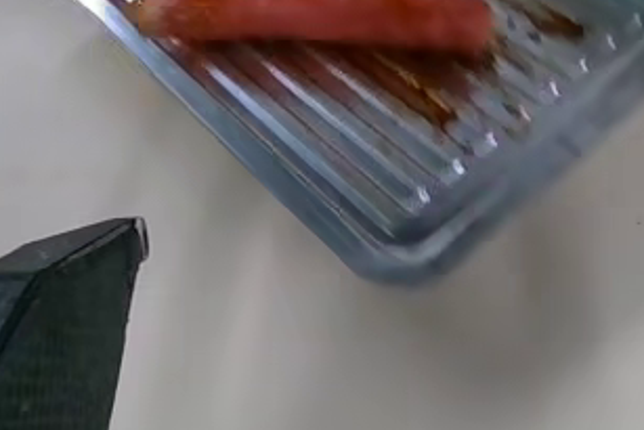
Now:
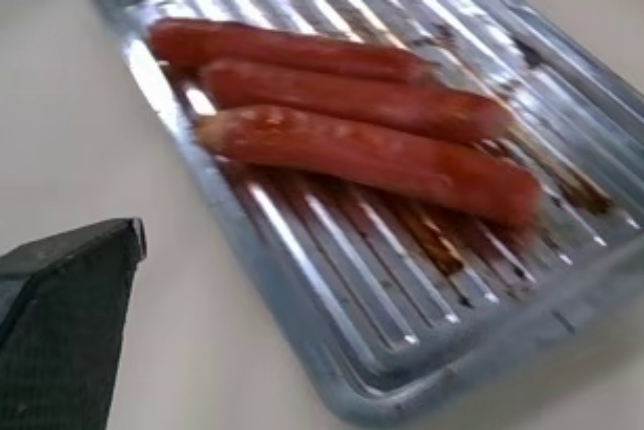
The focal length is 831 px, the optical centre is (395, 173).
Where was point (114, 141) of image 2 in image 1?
[76, 120]
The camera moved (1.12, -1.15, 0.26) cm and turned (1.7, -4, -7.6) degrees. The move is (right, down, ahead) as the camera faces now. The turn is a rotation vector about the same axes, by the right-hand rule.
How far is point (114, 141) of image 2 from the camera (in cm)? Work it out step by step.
In image 1: (76, 120)
Lens distortion: small
With the camera's turn undone = (76, 120) rotated by (-1.7, 4, 7.6) degrees = (149, 109)
Shift in x = 149 - 114 = 35 px
Pixels from centre = 149 - 395 = -246 px
Depth = (focal length · move right - pixels from centre · move ahead) / shift = (831 · 1.12 - (-246) · 0.26) / 35 = (930.72 - (-63.96)) / 35 = 994.68 / 35 = 28.4 cm
